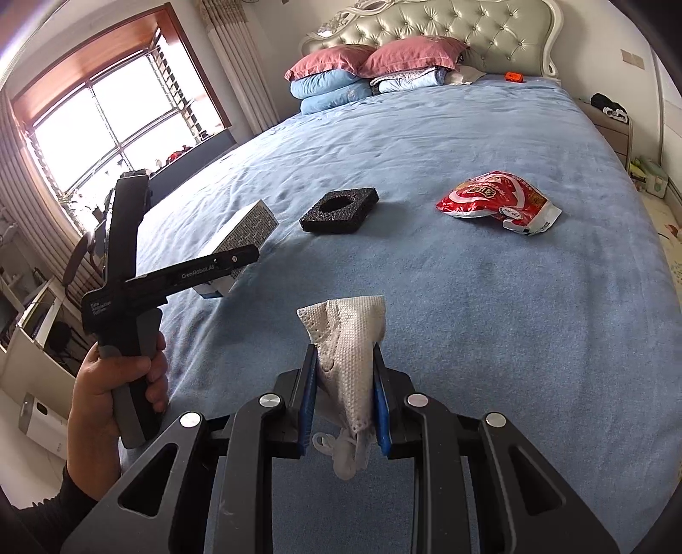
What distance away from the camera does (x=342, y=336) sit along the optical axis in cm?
11.4

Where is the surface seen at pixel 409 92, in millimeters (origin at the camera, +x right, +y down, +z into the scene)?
(355, -987, 1024)

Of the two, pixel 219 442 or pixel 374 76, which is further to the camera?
pixel 374 76

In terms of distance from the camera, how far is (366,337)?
111mm

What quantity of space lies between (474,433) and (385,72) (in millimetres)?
1696

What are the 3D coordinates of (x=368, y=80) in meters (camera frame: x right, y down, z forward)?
(0.179, -1.289, 1.254)

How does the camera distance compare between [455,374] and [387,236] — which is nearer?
[455,374]

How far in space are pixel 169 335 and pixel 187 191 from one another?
1.039 meters

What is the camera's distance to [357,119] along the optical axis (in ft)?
2.394

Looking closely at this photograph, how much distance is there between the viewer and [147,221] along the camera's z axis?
0.953m

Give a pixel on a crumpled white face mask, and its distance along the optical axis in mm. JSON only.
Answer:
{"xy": [350, 350], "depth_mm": 106}

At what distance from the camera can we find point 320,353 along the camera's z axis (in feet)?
0.370

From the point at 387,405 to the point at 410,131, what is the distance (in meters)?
0.552

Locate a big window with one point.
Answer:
[115, 124]

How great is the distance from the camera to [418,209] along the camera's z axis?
0.252 metres

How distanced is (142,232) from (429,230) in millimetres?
1082

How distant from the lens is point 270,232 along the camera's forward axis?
11.25 inches

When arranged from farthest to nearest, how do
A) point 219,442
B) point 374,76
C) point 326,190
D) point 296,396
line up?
1. point 374,76
2. point 326,190
3. point 296,396
4. point 219,442

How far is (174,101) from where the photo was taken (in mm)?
1867
